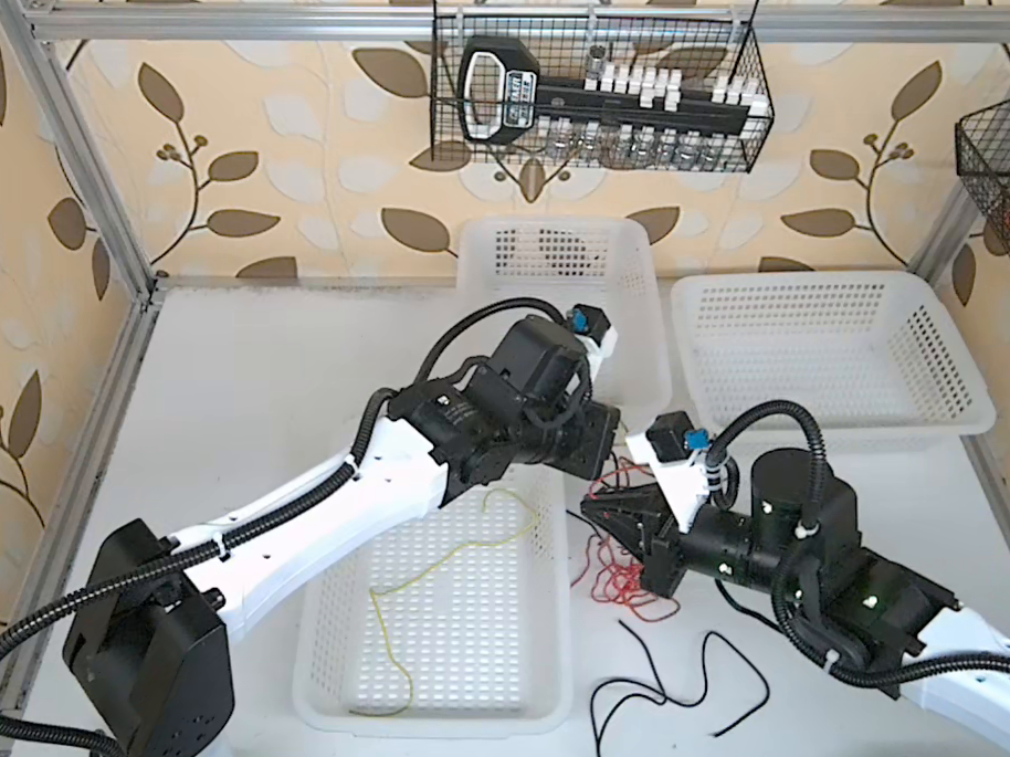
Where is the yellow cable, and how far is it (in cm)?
(515, 536), 94.9 cm
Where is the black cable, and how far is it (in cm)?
(610, 692), 84.0 cm
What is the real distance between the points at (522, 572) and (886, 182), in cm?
72.8
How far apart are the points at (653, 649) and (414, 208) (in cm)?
65.8
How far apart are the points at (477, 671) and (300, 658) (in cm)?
19.6
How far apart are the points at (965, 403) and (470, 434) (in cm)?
72.1
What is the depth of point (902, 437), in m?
1.05
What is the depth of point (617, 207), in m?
1.15
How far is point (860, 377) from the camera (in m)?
1.11
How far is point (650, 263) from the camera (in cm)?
111.4
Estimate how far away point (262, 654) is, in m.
0.76
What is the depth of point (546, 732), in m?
0.73
